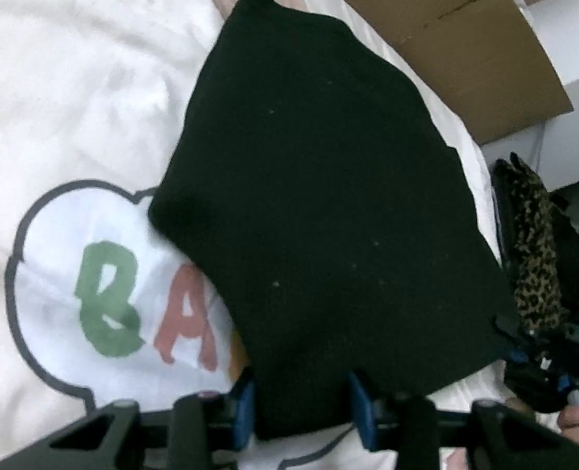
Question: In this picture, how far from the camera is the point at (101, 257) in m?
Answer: 0.13

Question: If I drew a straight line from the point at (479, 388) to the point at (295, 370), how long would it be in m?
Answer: 0.24

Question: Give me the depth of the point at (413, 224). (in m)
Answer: 0.25

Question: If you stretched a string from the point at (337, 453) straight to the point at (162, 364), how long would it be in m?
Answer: 0.10

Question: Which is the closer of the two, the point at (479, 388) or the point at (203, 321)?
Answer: point at (203, 321)

